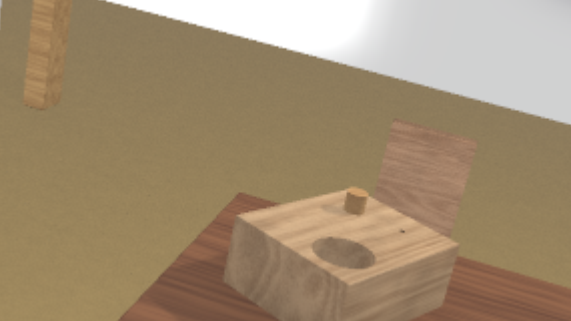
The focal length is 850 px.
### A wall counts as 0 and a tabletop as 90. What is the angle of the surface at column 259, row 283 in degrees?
0

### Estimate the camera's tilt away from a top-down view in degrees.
70

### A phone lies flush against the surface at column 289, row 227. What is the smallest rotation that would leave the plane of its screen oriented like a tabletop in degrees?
0

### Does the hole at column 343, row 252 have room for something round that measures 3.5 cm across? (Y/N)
Y

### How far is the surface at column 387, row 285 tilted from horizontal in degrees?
90

